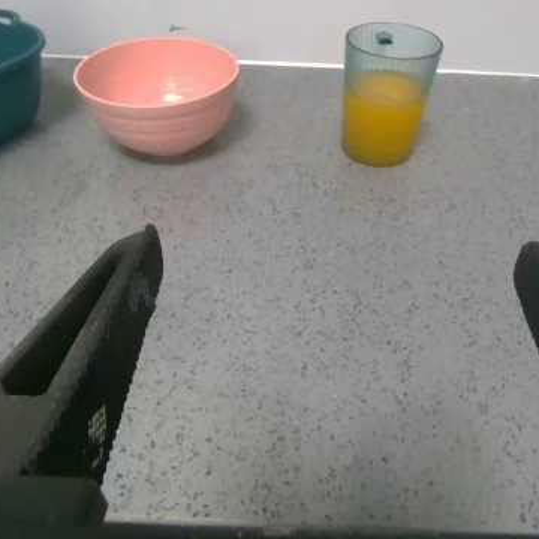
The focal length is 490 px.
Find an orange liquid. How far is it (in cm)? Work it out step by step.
Position in the image: (385, 99)
Edge pixels: (345, 117), (420, 120)
Apparent size = √((420 − 345)² + (120 − 117)²) = 75 px
True size ≈ 6.8 cm
Distance = focal length × true size / apparent size = 490 × 6.8 / 75 = 44.4 cm
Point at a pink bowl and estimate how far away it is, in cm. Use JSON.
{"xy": [156, 83], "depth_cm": 50.9}
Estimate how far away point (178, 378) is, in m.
0.30
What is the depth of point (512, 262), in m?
0.38
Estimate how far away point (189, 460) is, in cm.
26.5
